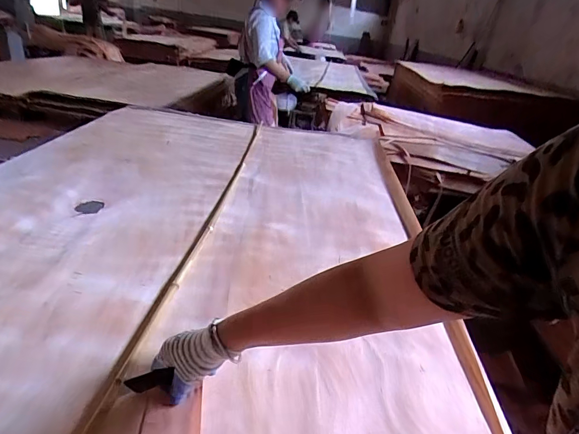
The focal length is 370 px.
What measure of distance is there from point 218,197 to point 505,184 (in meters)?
0.904

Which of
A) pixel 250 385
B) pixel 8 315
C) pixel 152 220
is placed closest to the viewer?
pixel 250 385

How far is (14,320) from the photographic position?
601 mm

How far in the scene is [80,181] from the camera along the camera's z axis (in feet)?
3.490

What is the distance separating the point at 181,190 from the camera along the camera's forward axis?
1091 millimetres

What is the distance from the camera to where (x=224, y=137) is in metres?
1.623

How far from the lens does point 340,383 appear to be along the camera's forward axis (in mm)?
574

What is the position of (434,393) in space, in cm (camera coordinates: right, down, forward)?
(23.3, 28.3, 60.2)

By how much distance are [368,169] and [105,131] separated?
1048 millimetres

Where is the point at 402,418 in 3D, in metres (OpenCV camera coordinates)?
(0.163, 0.290, 0.540)

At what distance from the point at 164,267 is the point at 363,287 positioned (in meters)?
0.507

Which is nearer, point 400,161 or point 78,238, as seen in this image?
point 78,238

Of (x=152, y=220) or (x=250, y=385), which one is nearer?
(x=250, y=385)

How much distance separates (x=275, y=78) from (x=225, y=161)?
1455mm

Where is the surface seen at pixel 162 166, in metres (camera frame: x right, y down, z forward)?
(-0.410, -0.162, 1.213)

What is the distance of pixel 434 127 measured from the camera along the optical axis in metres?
2.269

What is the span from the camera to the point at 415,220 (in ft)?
4.054

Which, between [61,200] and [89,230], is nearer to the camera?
[89,230]

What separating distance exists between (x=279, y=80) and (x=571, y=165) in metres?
2.697

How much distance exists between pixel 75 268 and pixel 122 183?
0.426 m

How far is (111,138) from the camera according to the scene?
1.419 metres

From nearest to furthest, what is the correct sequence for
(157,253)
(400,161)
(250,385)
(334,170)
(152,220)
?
(250,385) < (157,253) < (152,220) < (334,170) < (400,161)

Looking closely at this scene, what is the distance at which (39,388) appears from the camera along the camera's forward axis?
0.506 meters
